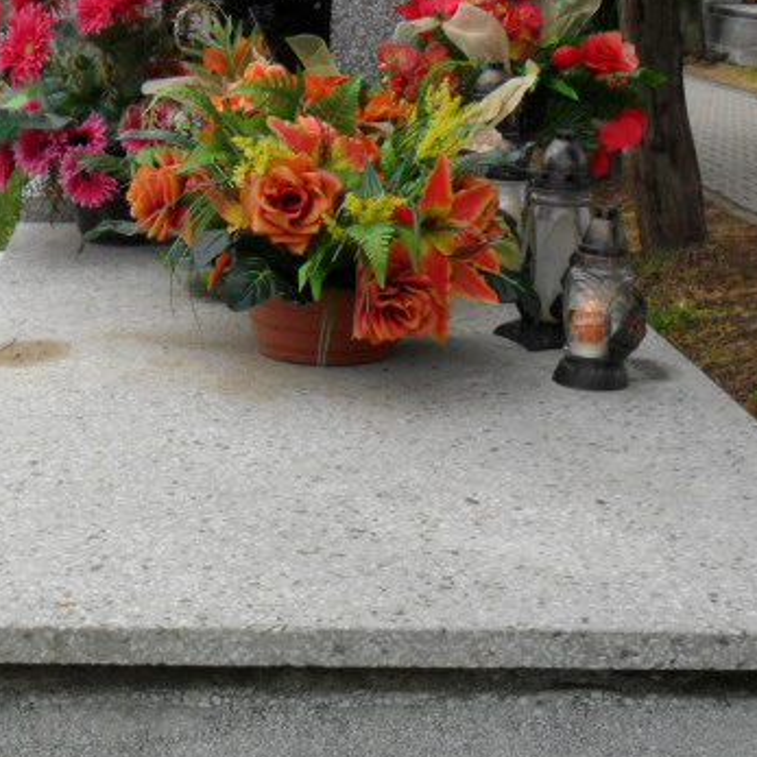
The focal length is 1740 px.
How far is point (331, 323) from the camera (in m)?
2.503
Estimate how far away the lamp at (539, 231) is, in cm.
258.2
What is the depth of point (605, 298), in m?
2.337
